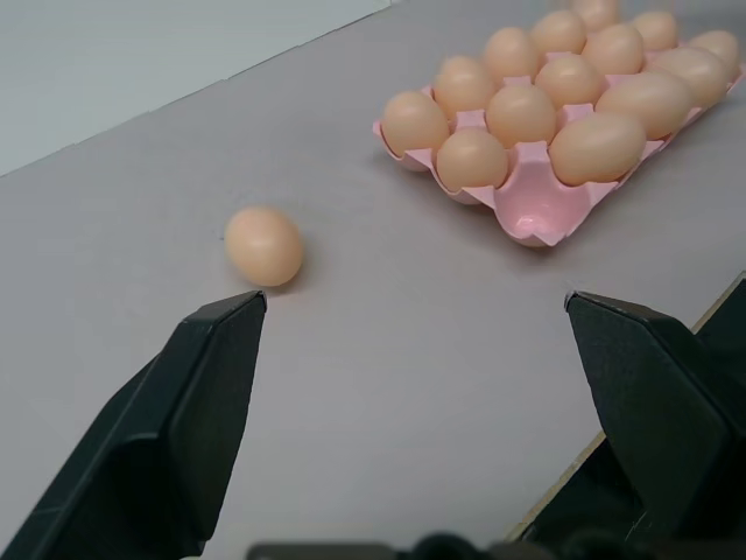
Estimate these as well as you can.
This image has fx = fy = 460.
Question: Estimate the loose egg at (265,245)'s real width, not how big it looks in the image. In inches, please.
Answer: The breadth of the loose egg at (265,245) is about 1.7 inches.

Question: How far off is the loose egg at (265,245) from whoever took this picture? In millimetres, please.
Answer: The loose egg at (265,245) has a depth from the camera of 225 millimetres.

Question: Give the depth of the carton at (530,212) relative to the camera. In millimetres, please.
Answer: Measured from the camera, the carton at (530,212) is 261 millimetres away.

